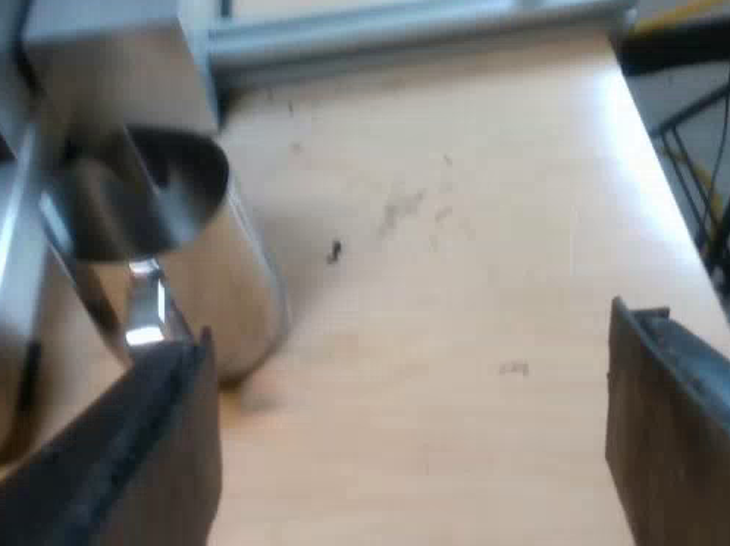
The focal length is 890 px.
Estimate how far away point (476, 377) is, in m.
0.374
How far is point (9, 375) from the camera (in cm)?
36.9
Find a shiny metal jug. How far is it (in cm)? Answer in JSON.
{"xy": [141, 267], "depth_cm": 31.7}
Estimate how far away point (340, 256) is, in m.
0.430
